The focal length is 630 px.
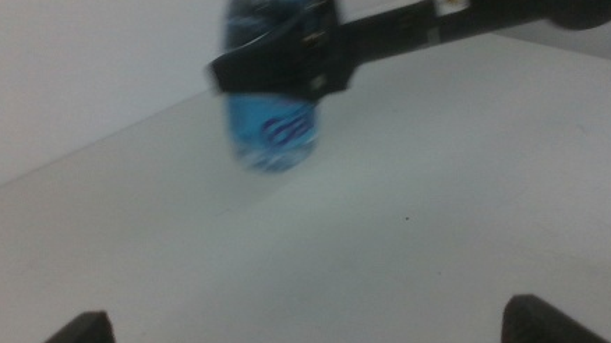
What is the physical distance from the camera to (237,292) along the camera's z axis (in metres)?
0.466

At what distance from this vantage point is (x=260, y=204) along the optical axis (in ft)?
1.833

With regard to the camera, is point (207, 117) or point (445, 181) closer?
point (445, 181)

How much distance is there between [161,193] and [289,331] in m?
0.226

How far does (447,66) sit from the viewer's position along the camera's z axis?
0.750 metres

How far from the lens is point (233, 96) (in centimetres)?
41.2

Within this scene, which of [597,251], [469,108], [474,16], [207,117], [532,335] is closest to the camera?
[532,335]

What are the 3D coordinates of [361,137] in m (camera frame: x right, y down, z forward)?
(0.057, -0.034, 0.634)

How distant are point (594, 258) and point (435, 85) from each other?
30.9 cm

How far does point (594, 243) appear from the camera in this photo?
0.464 m

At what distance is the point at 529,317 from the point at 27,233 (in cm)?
54.1

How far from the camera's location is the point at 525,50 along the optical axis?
76.1 cm

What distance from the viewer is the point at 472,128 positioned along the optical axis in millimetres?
621

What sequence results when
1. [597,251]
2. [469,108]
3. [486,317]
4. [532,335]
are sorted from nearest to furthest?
[532,335] → [486,317] → [597,251] → [469,108]

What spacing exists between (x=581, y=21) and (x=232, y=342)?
29.4 centimetres

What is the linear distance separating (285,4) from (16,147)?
1.177 feet

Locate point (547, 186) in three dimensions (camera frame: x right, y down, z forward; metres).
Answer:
(0.202, 0.012, 0.529)

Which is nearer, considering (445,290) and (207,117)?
(445,290)

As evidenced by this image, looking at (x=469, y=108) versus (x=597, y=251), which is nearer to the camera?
(x=597, y=251)

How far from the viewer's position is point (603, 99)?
0.636 m

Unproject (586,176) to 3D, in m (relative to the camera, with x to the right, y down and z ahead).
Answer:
(0.236, 0.004, 0.534)

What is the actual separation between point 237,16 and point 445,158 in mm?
251

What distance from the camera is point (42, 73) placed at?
0.611 meters
